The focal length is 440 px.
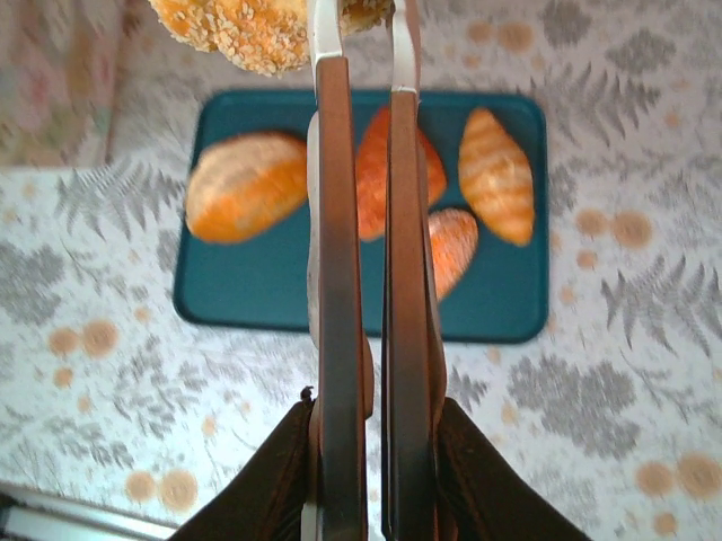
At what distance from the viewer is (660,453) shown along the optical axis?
0.404m

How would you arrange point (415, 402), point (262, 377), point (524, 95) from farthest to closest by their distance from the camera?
point (524, 95)
point (262, 377)
point (415, 402)

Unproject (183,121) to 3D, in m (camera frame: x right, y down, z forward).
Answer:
(-0.207, -0.178, 0.505)

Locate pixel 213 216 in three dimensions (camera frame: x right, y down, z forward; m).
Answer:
(-0.144, -0.056, 0.424)

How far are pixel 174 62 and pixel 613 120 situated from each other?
1.654 ft

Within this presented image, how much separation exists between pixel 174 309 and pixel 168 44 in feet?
1.058

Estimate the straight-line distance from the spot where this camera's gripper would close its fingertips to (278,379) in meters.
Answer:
0.366

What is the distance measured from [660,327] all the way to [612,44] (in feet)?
1.027

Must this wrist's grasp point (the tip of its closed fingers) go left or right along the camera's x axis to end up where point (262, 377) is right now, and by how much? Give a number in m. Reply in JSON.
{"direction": "left", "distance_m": 0.104}

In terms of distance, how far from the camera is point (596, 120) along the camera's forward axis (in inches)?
18.43

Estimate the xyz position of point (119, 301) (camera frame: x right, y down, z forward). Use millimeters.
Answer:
(-263, 29, 471)

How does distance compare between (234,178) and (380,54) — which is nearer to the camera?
(234,178)

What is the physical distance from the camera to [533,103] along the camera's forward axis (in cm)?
46.4

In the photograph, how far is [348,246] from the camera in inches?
3.33

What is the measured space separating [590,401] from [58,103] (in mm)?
639

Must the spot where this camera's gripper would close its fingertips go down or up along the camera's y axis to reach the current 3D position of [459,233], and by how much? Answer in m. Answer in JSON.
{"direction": "up", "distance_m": 0.069}

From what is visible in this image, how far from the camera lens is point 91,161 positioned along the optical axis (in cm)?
50.4

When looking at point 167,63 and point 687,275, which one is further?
point 167,63

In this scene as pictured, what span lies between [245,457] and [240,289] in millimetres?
168

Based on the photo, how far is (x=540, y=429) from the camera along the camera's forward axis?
0.416 metres

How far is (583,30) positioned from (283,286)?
17.26 inches

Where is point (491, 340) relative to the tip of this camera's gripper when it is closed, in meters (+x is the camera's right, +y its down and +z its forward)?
(0.124, 0.033, 0.334)

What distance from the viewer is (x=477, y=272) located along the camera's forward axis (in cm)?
44.3

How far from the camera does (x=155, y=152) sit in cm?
50.0

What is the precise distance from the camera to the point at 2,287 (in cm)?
48.3

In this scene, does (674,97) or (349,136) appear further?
(674,97)

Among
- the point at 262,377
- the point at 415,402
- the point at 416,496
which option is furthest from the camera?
the point at 262,377
